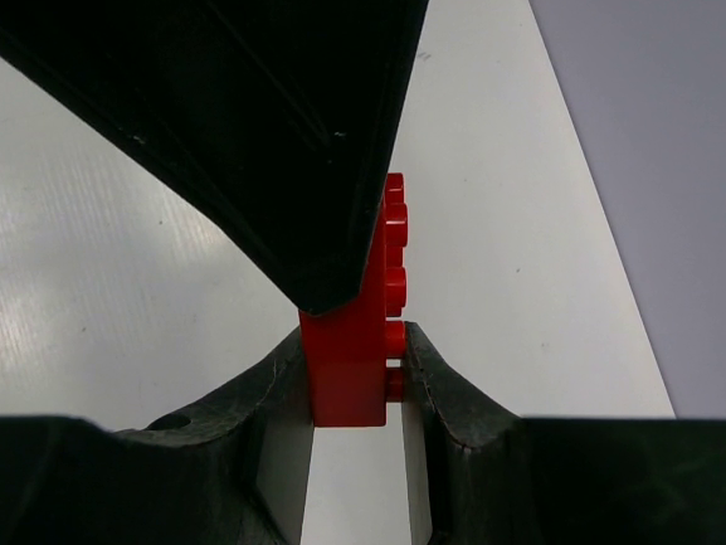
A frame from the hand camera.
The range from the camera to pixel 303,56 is 0.069 m.
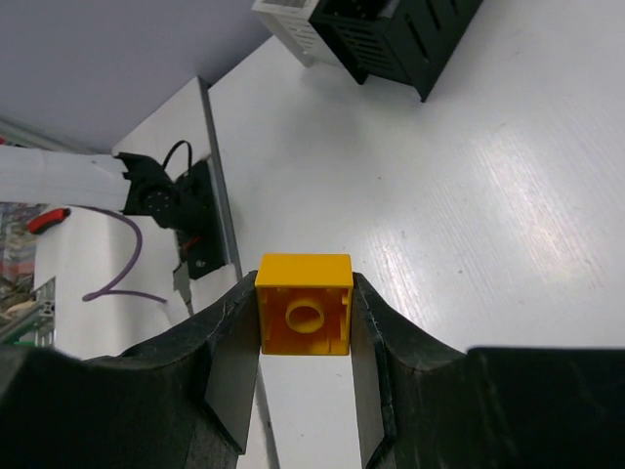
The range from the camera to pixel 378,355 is 0.072 m.
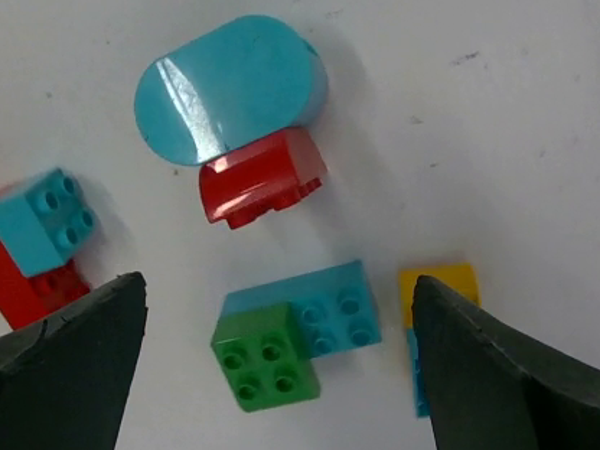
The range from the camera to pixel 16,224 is 0.214 m.
